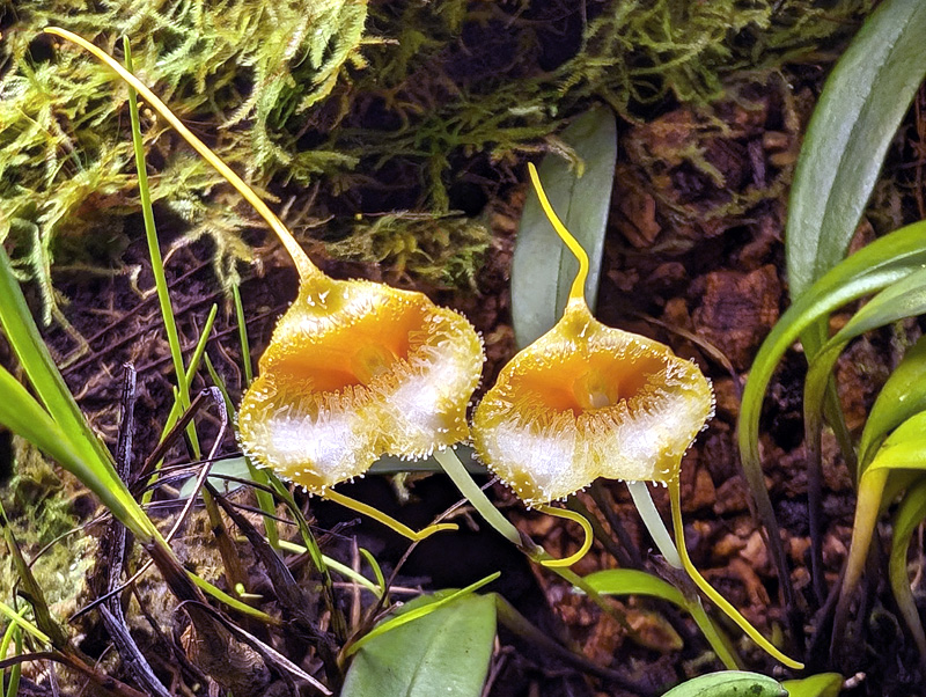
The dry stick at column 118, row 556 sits 0.082 meters from the camera.
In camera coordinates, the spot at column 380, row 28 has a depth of 0.102 meters.
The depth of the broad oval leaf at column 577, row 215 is 0.100 meters.
